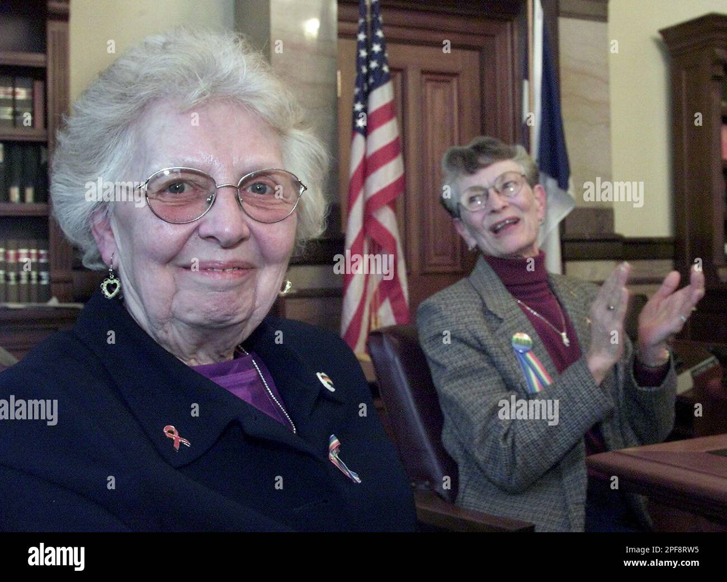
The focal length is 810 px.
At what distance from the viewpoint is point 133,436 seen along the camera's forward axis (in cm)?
107

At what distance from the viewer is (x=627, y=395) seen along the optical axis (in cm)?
227

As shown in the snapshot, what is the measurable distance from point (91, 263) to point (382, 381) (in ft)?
3.32

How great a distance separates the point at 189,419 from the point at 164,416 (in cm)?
4

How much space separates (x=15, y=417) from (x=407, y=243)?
411 centimetres

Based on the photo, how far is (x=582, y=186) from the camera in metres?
5.17

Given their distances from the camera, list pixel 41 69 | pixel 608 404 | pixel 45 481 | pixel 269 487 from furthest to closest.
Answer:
pixel 41 69
pixel 608 404
pixel 269 487
pixel 45 481

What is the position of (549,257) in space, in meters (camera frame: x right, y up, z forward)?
(1.05, 0.19, 4.56)

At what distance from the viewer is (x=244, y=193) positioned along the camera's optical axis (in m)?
1.25

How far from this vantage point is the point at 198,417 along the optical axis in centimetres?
118

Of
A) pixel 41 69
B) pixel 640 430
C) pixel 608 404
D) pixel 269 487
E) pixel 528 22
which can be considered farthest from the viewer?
pixel 528 22

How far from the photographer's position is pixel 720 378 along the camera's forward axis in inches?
99.4

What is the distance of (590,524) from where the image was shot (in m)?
2.20

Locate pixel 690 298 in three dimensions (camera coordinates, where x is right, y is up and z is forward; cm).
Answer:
(83, -2, 205)

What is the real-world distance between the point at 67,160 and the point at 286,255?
14.9 inches

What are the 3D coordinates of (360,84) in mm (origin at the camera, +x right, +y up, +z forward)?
(-13, 1072, 4191)

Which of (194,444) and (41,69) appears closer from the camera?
(194,444)

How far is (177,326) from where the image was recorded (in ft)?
4.13

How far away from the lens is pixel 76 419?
1.04 meters

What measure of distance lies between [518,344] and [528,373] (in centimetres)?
9

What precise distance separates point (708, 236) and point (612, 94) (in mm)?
1177

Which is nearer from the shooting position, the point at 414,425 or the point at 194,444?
the point at 194,444
